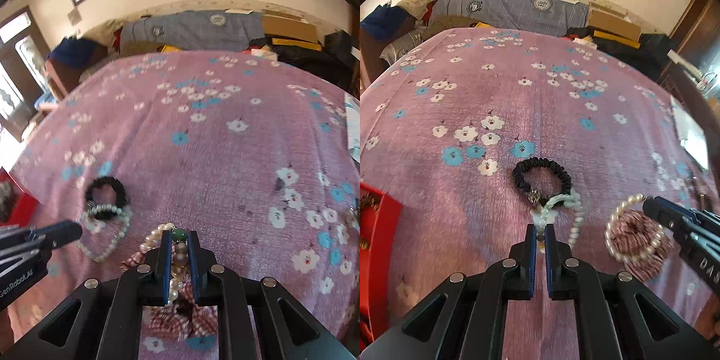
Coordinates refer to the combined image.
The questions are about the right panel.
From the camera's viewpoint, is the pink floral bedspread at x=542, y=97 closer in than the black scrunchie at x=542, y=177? no
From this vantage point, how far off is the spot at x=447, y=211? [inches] I'd estimate 5.5 inches.
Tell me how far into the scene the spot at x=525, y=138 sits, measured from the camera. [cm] The camera is 19.0 centimeters from the spot at x=525, y=138.
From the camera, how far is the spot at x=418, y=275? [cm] Depth: 10.7 centimeters.
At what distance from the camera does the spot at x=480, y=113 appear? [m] The camera is 0.192 meters from the spot at x=480, y=113.
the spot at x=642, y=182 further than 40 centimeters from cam no
